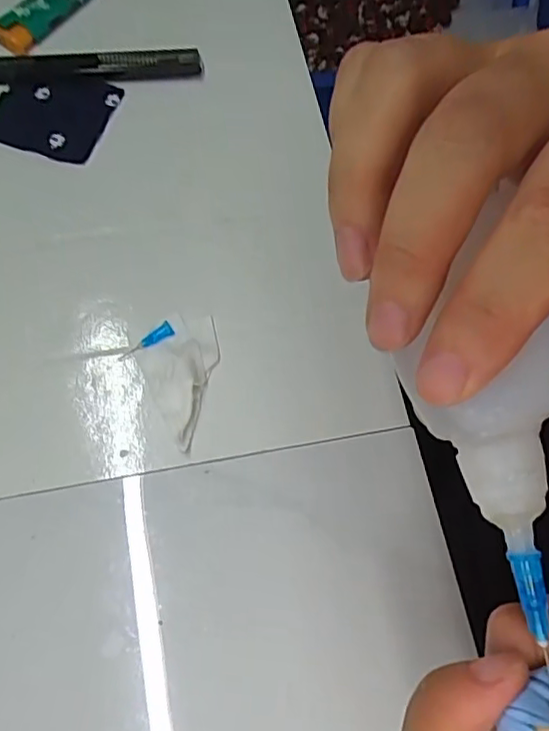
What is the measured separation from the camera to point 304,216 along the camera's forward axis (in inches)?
12.85

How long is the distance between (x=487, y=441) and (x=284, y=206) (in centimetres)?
23.5

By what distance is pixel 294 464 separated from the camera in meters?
0.273

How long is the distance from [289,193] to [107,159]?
0.339ft

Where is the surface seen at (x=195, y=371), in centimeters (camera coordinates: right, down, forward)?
(-3.8, 0.3, 27.9)

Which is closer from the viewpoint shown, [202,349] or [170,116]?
[202,349]

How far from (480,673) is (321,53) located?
98.3 centimetres

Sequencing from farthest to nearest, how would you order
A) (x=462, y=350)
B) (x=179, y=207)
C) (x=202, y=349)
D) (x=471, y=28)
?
(x=471, y=28)
(x=179, y=207)
(x=202, y=349)
(x=462, y=350)

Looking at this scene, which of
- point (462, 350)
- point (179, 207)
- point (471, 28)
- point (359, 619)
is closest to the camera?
point (462, 350)

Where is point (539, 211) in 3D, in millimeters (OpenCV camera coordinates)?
(48, -28, 110)

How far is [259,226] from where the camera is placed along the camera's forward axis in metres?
0.326

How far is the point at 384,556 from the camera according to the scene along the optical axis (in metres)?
0.256

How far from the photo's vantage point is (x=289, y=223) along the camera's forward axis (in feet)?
1.070

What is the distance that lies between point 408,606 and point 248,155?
254 mm

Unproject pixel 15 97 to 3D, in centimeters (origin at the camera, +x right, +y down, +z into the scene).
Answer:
(-14.8, -15.3, 34.3)

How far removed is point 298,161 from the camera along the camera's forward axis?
33.8cm

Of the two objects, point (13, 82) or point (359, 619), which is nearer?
point (359, 619)

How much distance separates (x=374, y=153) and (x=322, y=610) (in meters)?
0.199

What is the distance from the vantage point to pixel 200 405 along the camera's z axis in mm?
283

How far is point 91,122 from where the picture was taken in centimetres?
34.0

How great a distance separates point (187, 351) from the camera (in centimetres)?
28.4

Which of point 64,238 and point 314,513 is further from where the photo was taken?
point 64,238
